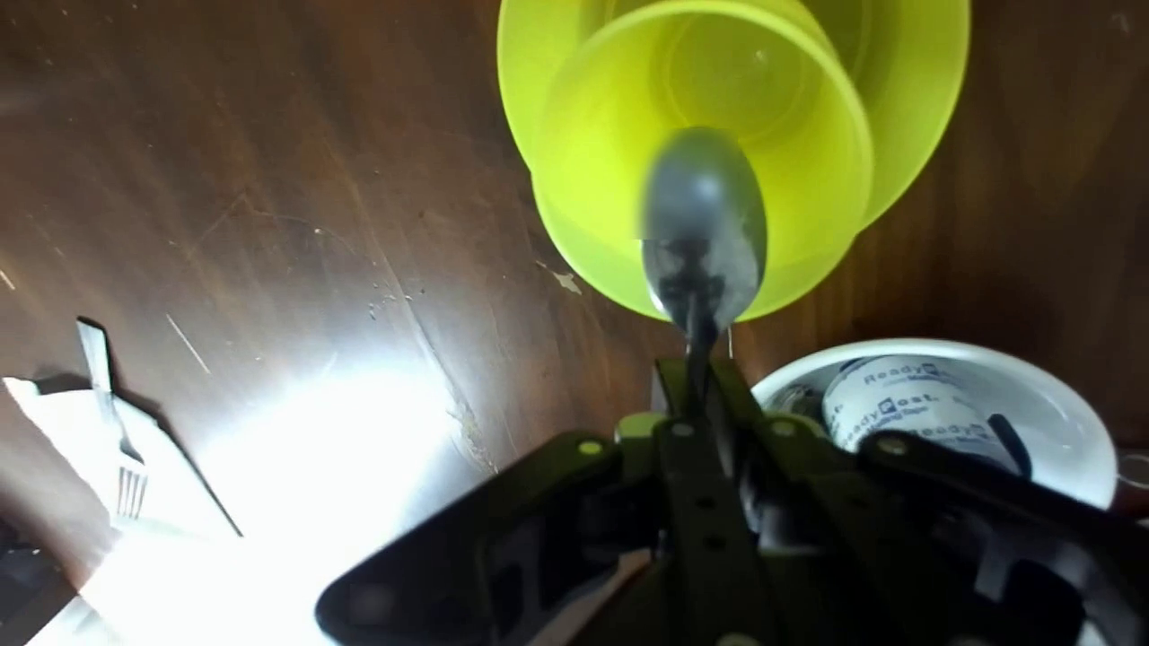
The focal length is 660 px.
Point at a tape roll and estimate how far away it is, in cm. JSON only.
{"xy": [907, 407], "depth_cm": 22.1}
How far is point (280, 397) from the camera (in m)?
0.412
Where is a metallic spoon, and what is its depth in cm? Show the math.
Position in the image: (706, 242)
Endpoints: (644, 270), (763, 270)
Size in the image = 763 - 644 = 119 px
True size ≈ 2.7 cm
Distance = focal length × true size / size in the image = 660 × 2.7 / 119 = 15.0 cm
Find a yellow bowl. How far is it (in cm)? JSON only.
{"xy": [925, 81], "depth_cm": 18.7}
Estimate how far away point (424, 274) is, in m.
0.316
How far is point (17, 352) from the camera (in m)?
0.475
